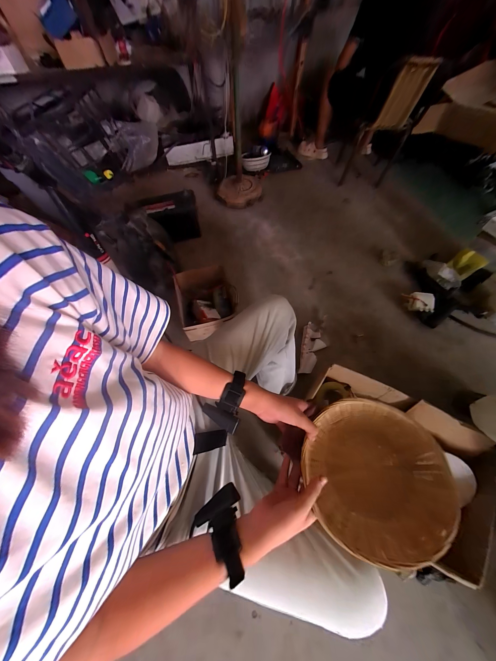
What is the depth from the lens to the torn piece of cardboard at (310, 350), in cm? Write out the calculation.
Edges: (313, 323), (306, 374)
Real span across the view: about 24.0 cm
Apparent span = sqrt((313 - 306)^2 + (374 - 323)^2) = 51 px
Focal length: about 220 px
Distance from the camera = focal length * real span / apparent span = 220 * 24.0 / 51 = 103.5 cm
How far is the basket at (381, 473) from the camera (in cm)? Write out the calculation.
Edges: (380, 402), (380, 567)
Real span across the view: about 27.4 cm
Apparent span = 567 - 402 = 165 px
Distance from the camera = focal length * real span / apparent span = 220 * 27.4 / 165 = 36.5 cm
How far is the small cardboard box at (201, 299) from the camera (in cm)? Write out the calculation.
Edges: (193, 269), (206, 339)
Real span across the view: about 33.8 cm
Apparent span = sqrt((206 - 193)^2 + (339 - 269)^2) = 71 px
Distance from the camera = focal length * real span / apparent span = 220 * 33.8 / 71 = 104.7 cm
